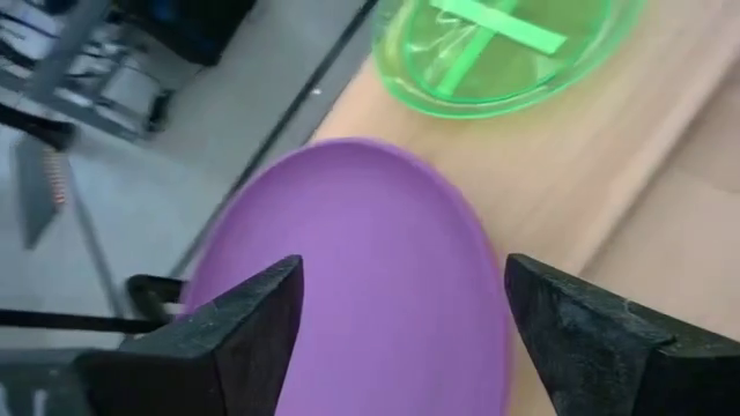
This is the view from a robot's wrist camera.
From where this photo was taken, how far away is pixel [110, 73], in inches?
85.8 inches
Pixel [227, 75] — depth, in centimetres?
205.3 centimetres
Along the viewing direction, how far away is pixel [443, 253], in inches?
6.7 inches
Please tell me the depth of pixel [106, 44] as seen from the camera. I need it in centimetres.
220.3 centimetres
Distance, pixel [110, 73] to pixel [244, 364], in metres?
2.734 metres
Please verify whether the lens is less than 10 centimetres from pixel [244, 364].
yes
